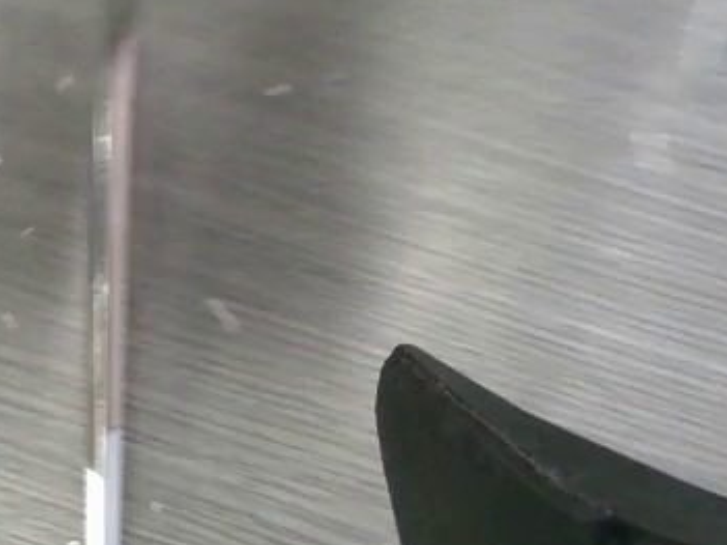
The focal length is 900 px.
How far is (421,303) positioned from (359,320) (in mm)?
14

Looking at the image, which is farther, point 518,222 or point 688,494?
point 518,222

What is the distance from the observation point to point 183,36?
18.1 centimetres

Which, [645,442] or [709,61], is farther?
[645,442]

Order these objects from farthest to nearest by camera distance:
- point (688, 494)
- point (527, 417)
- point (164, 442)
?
point (164, 442) > point (527, 417) > point (688, 494)

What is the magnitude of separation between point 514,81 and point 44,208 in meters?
0.102

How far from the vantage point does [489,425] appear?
0.358ft

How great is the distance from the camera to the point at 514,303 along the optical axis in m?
0.206

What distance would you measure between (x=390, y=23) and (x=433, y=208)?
0.040 metres

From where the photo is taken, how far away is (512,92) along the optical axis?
0.193 meters

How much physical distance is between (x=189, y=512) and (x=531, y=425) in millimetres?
125

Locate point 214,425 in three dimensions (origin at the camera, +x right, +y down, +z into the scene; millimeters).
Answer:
(-35, 36, 207)

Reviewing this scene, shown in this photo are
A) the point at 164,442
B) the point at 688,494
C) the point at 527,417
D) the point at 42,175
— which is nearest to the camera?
the point at 688,494

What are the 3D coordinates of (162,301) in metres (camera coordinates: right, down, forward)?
(-0.045, 0.007, 0.196)

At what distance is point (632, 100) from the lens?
0.197 meters

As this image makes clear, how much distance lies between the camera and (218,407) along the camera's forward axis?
0.674 feet

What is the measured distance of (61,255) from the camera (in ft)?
0.625

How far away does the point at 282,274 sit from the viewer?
198 millimetres

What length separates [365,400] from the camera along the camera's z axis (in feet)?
0.687

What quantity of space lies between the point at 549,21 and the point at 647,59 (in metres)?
0.021

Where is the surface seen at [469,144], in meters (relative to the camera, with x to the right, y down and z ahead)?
(0.021, -0.027, 0.195)
